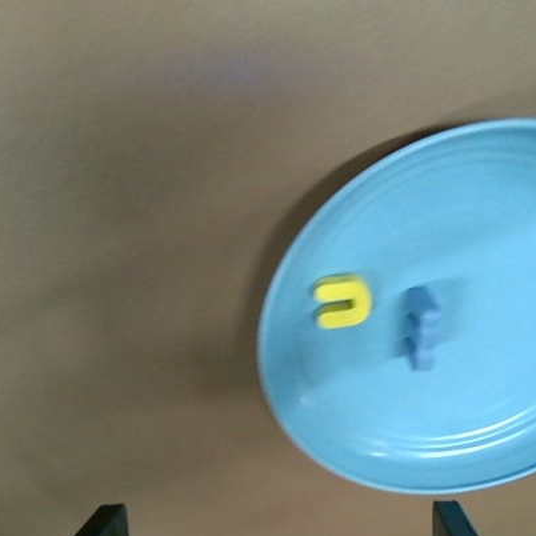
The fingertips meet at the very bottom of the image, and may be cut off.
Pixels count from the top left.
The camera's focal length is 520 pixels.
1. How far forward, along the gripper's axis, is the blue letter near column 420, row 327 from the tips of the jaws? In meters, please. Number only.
0.08
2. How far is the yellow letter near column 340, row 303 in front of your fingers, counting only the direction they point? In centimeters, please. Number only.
8
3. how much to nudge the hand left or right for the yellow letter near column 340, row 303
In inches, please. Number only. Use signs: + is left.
-1
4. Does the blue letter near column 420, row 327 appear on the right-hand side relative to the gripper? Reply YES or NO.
YES.
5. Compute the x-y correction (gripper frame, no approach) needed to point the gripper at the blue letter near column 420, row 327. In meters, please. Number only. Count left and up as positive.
-0.06, 0.05
